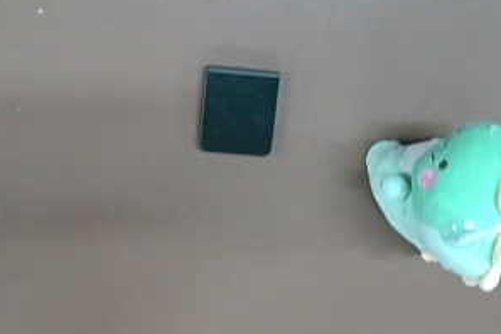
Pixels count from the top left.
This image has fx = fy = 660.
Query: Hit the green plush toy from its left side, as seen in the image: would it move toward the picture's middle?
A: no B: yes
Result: A: no
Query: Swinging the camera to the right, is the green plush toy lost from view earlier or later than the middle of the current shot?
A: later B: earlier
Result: A: later
